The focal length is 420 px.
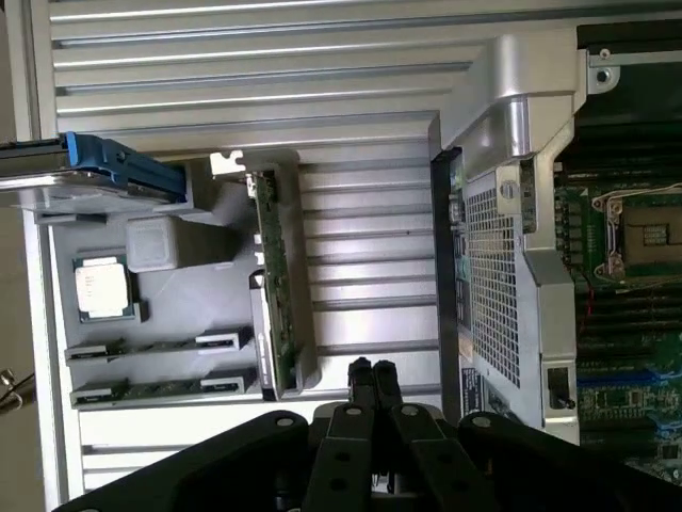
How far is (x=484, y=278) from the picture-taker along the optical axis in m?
0.27

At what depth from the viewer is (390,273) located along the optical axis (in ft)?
1.19

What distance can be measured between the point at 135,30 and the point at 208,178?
14.8 cm

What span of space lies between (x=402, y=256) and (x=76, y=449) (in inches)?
13.28

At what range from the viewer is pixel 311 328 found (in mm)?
361

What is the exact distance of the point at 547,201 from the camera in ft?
0.69

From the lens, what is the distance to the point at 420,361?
36.3 cm

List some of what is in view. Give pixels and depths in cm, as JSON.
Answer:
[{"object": "ram", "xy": [276, 289], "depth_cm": 30.1}]

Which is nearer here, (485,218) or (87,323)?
(485,218)

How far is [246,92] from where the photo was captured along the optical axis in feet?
1.18

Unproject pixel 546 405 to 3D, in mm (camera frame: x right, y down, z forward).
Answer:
(98, 69, 197)

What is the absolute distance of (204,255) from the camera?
0.27 metres

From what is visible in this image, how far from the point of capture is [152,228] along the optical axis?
21.8cm

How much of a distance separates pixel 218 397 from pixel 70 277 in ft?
0.54

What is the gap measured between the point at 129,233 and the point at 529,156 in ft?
0.68

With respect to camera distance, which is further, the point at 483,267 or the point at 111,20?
the point at 111,20

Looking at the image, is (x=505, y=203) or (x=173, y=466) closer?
(x=173, y=466)

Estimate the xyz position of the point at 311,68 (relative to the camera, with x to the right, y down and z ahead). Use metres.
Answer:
(-0.024, -0.164, 0.356)
